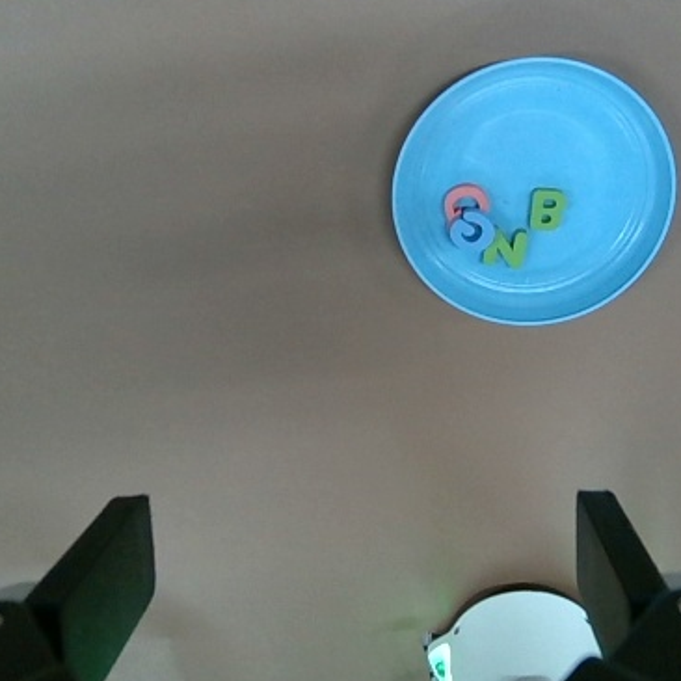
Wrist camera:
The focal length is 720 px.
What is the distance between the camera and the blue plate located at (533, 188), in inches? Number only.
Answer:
20.6
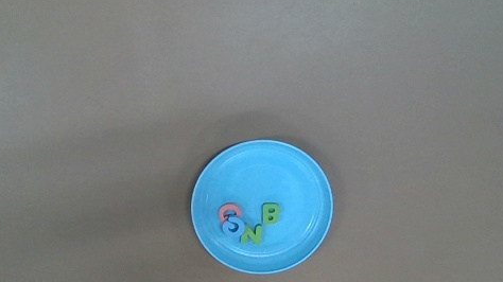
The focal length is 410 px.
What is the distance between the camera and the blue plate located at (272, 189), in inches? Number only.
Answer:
23.1
